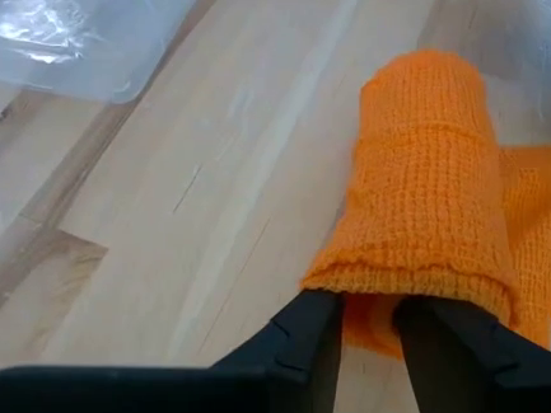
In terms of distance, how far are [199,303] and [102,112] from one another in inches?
4.32

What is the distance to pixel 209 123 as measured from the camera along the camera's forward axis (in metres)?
0.197

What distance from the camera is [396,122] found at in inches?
4.97

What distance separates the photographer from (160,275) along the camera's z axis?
163 millimetres

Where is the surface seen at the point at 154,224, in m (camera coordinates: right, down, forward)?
(-0.049, 0.007, 0.174)

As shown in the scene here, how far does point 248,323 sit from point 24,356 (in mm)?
78

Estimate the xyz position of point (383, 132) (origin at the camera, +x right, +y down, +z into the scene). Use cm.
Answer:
(3.4, -2.3, 12.7)

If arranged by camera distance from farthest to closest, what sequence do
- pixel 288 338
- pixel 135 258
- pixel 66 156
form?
pixel 66 156 → pixel 135 258 → pixel 288 338

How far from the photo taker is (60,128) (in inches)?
8.03

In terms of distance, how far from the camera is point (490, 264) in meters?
0.089

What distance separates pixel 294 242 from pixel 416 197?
0.069 metres

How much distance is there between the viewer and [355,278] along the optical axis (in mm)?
92

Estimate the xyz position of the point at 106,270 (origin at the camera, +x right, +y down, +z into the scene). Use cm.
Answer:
(-6.5, 2.5, 16.5)

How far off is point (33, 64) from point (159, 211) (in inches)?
4.65

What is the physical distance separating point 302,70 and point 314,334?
16.4cm

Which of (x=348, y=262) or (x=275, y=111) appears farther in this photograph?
(x=275, y=111)

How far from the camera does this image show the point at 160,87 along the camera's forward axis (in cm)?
21.1

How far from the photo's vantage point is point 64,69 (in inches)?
8.76

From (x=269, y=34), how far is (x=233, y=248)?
0.397 feet

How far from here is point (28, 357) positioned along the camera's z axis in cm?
15.0

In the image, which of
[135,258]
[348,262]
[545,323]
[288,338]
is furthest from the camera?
[135,258]

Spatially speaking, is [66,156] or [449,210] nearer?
[449,210]

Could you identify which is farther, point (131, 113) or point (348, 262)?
point (131, 113)
